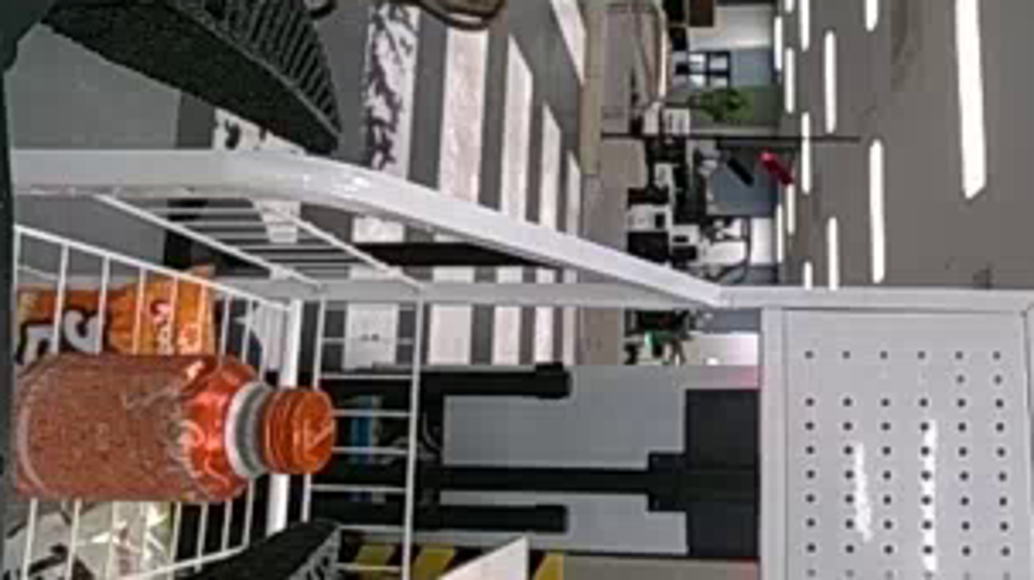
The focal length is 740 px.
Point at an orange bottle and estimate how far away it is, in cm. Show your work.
Pixel: (141, 428)
Endpoints: (174, 356), (174, 499)
Span in pixels = 499 - 356 = 143 px
True span ≈ 6.1 cm
Distance from the camera = focal length × true span / span in pixels = 740 × 6.1 / 143 = 31.6 cm
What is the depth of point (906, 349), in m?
0.497
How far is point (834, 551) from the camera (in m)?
0.483
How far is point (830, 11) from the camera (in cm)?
575.3
